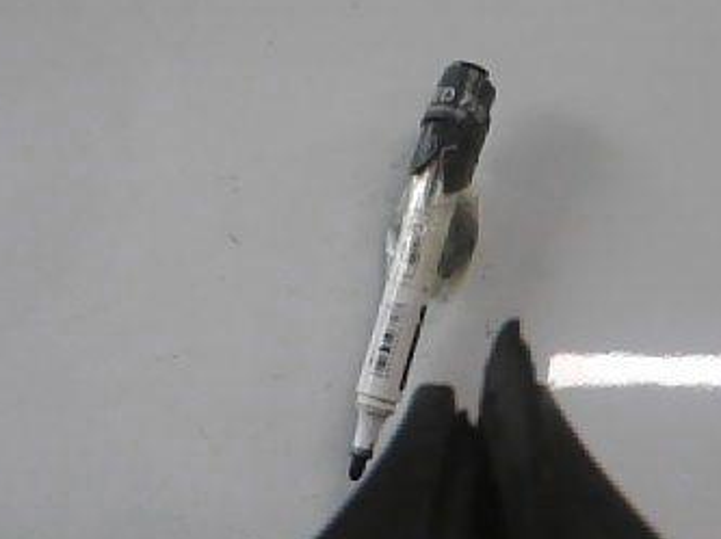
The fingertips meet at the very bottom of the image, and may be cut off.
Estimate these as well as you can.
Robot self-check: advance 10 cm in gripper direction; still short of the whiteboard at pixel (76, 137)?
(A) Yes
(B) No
A
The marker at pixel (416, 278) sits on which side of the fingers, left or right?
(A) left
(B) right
A
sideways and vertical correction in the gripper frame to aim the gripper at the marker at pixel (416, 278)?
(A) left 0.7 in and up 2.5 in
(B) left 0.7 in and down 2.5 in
B
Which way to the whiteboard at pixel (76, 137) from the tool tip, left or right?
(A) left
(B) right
A
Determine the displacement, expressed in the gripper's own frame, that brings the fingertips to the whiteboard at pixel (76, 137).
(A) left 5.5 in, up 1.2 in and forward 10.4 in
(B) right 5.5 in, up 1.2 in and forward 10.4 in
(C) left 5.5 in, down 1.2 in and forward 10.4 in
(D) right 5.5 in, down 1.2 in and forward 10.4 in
C
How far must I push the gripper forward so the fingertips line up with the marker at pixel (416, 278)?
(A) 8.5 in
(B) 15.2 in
A
